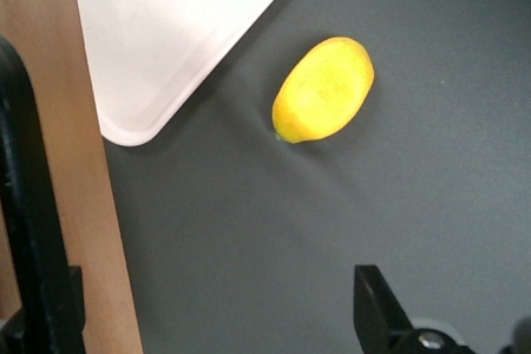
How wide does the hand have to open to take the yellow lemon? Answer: about 5.3 centimetres
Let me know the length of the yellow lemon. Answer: about 8.6 centimetres
